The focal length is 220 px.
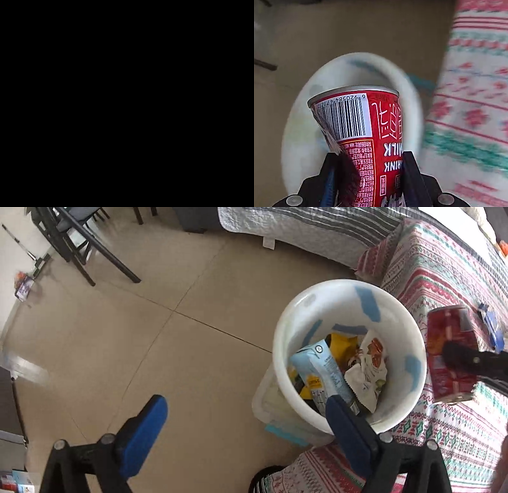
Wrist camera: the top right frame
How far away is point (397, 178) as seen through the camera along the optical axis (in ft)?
0.34

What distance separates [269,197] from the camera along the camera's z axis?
2.269ft

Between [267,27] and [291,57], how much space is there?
44.0 cm

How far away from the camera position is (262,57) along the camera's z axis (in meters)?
1.01

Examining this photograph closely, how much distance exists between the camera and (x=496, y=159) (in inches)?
4.94

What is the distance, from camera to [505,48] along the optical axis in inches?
5.54

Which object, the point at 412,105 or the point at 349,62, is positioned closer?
the point at 412,105

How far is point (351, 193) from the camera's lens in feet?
0.33

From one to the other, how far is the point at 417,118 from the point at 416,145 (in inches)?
0.83

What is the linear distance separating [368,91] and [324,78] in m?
0.17

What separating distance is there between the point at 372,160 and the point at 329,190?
0.03 m

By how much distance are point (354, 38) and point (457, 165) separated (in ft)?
1.99

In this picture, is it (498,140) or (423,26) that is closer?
(498,140)

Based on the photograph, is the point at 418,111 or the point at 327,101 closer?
the point at 327,101

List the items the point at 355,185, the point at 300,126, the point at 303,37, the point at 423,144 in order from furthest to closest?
the point at 303,37
the point at 300,126
the point at 423,144
the point at 355,185

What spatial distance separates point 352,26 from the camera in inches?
27.56

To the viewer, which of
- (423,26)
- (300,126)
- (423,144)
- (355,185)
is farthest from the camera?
(423,26)

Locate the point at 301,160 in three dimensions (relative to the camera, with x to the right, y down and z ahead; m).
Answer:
(-0.103, 0.074, 0.268)

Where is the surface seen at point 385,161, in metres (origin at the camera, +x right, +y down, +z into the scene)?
(0.002, 0.027, 0.102)

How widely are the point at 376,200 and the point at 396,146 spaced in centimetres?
2.8

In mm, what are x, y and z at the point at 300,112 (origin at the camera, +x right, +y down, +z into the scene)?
(-104, 11, 273)

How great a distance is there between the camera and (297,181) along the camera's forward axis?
0.24 meters

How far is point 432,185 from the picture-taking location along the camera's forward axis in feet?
0.30
